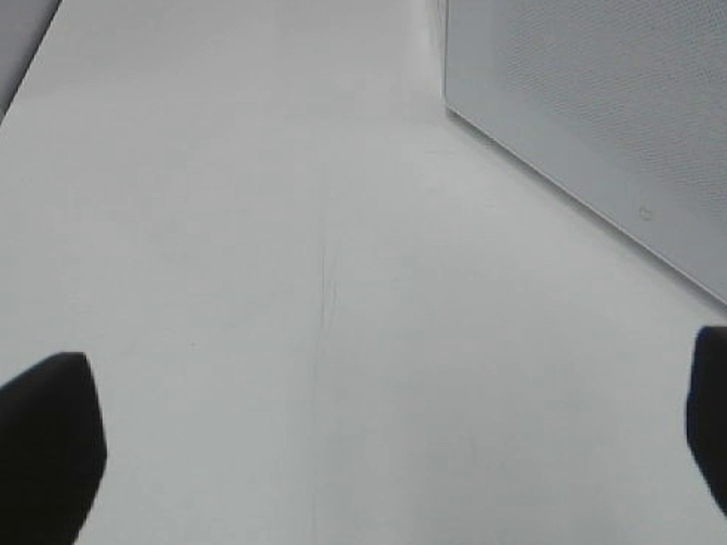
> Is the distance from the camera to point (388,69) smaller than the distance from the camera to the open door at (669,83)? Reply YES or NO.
NO
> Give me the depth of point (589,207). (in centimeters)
47.0
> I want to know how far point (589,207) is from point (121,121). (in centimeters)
35.8
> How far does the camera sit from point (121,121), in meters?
0.572
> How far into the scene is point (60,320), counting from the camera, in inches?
18.1
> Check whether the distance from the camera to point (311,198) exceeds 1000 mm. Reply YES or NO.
NO
